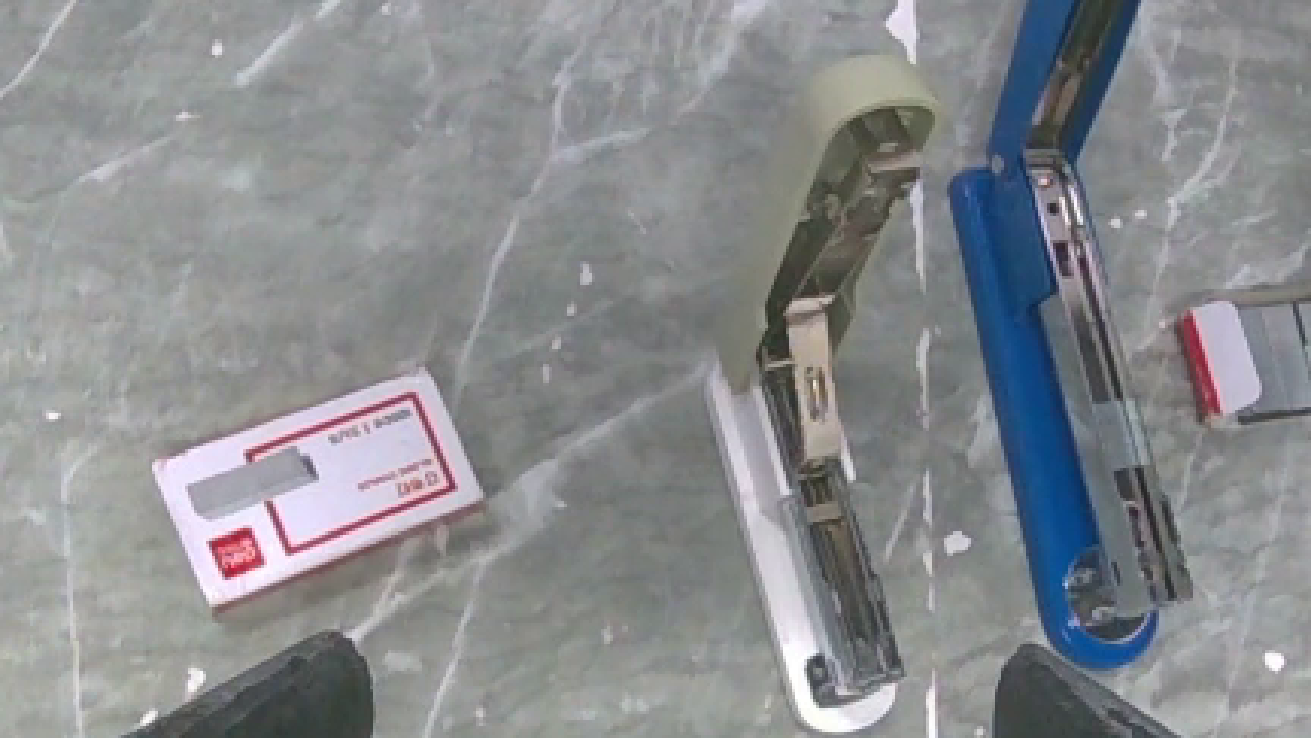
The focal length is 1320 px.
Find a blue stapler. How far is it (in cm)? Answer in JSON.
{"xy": [1097, 511], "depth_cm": 36.9}
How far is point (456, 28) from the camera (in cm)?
36.0
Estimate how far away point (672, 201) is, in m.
0.37
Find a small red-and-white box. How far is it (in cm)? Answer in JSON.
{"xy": [335, 475], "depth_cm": 31.3}
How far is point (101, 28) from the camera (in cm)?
33.1
